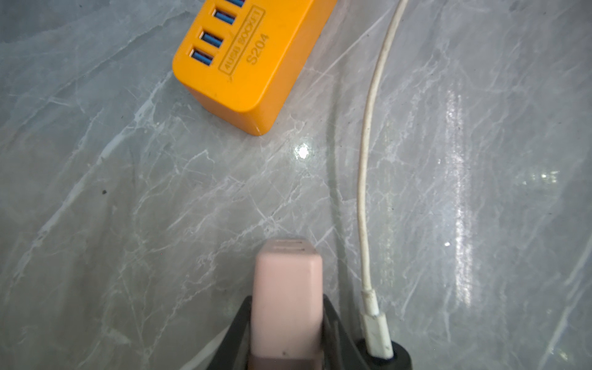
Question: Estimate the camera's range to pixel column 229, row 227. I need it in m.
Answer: about 0.120 m

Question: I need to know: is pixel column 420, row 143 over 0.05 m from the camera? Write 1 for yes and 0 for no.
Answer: 1

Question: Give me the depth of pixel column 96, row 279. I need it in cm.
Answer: about 12.5 cm

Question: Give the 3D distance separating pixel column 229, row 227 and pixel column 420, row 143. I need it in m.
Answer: about 0.116 m

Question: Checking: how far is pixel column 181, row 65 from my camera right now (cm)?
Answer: about 9.8 cm

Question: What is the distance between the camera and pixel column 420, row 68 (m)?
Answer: about 0.117 m

